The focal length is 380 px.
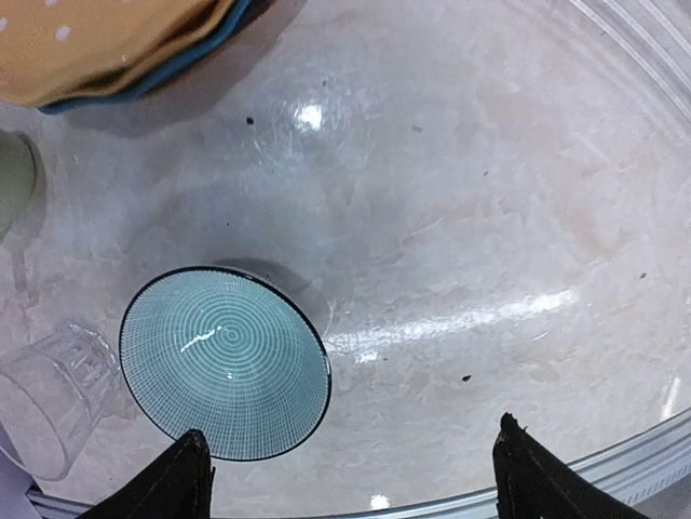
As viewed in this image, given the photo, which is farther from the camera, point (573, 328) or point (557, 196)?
point (573, 328)

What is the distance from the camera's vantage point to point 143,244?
219mm

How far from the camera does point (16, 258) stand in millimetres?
219

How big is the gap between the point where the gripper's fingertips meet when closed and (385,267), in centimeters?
14.0

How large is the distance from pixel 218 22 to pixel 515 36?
17.2 cm

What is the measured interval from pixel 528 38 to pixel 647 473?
443 millimetres

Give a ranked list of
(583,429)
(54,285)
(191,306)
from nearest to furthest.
(191,306)
(54,285)
(583,429)

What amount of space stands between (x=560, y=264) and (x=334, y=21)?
0.207m

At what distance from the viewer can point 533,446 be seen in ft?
0.249

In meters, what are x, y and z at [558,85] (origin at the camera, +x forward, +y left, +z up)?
(0.198, -0.134, 0.110)

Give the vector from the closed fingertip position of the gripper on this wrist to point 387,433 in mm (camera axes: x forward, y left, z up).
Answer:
(159, -28, -72)

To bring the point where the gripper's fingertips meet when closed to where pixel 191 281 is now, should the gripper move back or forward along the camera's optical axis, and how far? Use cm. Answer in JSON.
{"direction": "forward", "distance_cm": 8.6}

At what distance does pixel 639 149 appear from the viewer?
207 mm

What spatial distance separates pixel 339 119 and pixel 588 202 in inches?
6.69

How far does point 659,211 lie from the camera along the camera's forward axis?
21.8 centimetres

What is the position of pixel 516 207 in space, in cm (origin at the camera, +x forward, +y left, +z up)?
(21.7, -10.4, 3.3)

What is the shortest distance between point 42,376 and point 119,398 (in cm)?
8.4

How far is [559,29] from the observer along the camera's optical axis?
0.189 meters

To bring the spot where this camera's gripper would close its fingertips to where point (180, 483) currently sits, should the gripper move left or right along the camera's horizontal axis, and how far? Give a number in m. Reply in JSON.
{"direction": "left", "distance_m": 0.041}

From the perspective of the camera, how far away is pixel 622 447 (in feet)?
0.888

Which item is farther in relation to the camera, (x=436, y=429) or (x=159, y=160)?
(x=436, y=429)

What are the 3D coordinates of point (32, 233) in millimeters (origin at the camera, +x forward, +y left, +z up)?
(214, 231, 20)

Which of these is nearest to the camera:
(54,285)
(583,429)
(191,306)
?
(191,306)

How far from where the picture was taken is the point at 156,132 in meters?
0.203

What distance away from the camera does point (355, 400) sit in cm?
24.6

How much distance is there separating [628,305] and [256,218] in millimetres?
274
